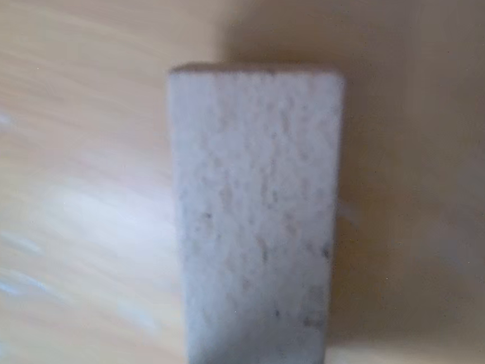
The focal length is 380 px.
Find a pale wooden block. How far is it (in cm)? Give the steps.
Location: (237, 212)
Endpoints: (181, 265), (330, 274)
Apparent size = sqrt((330 - 181)**2 + (274 - 265)**2) = 149 px
Physical size ~ 2.8 cm
Depth = focal length * physical size / apparent size = 380 * 2.8 / 149 = 7.1 cm
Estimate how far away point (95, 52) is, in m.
0.083
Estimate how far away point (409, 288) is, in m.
0.092
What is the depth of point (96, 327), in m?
0.111
